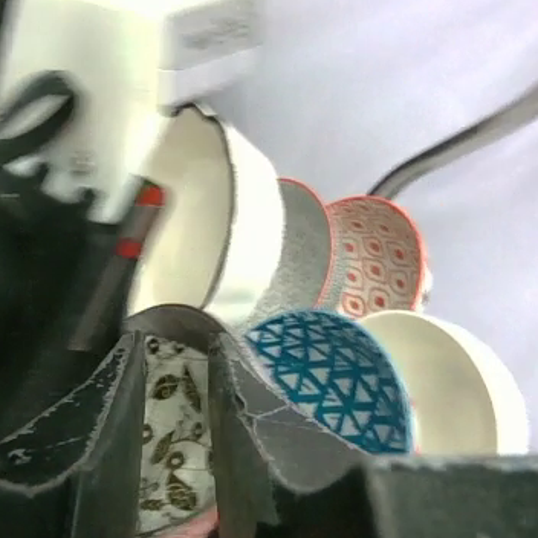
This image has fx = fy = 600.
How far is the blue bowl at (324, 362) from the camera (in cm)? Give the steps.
Real span ~ 8.7 cm
Opposite edges: (277, 315), (410, 448)
Span in pixels = sqrt((410 - 277)**2 + (448 - 315)**2) = 188 px
Depth = focal length * real span / span in pixels = 600 * 8.7 / 188 = 27.8 cm
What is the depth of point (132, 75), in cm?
13.6
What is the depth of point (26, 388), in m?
0.147
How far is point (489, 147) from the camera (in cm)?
44.5
